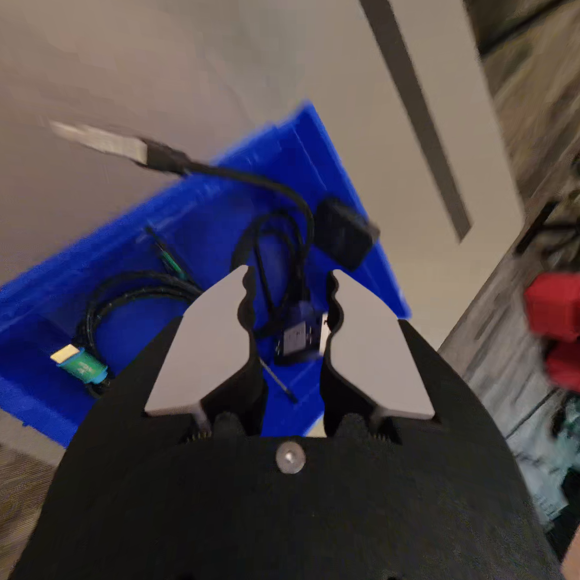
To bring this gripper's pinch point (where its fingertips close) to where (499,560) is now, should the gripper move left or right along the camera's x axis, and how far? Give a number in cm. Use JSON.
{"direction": "right", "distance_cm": 3.2}

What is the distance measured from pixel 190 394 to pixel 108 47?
0.965ft

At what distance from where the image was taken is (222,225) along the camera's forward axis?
0.843ft

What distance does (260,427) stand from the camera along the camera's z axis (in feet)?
0.77

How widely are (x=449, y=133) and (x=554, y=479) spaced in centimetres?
438.3

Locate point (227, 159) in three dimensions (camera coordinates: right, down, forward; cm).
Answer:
(-4.1, -8.6, 16.1)

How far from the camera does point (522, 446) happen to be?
2388 mm

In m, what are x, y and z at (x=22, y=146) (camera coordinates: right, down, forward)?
(-0.207, -0.111, 0.188)

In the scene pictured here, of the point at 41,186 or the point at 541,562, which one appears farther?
the point at 41,186

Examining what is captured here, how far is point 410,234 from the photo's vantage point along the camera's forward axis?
0.38 metres

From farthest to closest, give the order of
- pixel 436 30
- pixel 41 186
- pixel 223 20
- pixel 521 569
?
1. pixel 436 30
2. pixel 223 20
3. pixel 41 186
4. pixel 521 569

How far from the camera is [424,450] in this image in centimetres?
5.4

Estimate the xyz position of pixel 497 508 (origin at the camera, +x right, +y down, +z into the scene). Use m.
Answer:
(0.039, 0.041, 0.046)

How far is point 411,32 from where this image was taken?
1.075 feet

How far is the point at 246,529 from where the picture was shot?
0.04 meters

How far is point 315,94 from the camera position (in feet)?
0.93

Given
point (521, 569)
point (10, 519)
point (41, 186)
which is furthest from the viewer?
point (10, 519)

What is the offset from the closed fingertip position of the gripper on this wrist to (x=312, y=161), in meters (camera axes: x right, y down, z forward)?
(0.019, -0.097, 0.060)

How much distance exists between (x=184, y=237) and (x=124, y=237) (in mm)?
88

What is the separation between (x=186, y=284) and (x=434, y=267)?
392mm

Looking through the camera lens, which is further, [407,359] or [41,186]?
[41,186]

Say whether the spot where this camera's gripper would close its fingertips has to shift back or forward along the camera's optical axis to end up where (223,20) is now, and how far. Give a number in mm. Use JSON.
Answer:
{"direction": "forward", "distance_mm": 91}

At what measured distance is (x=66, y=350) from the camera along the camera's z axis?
0.18 m

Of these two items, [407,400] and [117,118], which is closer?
[407,400]

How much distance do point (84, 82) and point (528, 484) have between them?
13.647 ft

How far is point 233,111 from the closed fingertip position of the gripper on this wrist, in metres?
0.21

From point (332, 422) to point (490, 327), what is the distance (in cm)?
214.5
